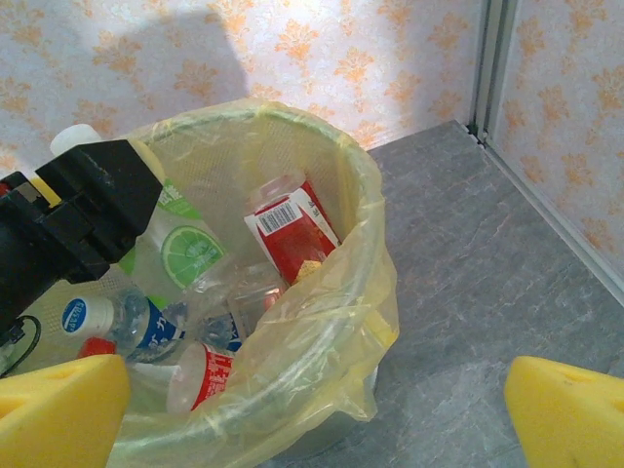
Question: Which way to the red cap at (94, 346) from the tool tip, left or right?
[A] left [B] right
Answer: [A] left

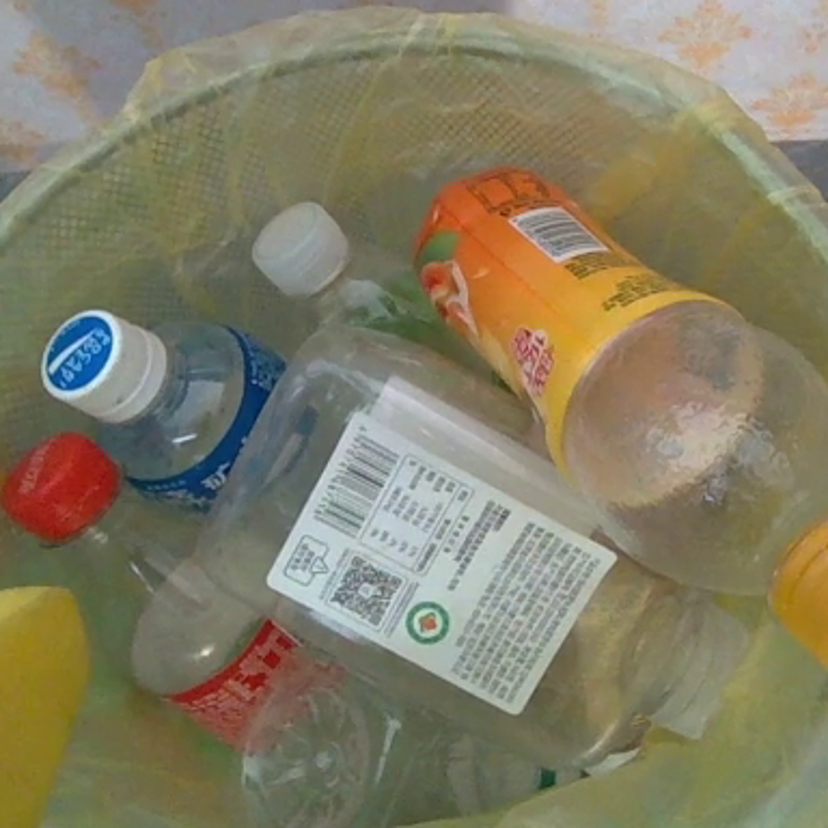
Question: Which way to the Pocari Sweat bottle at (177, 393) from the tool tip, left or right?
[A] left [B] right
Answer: [A] left

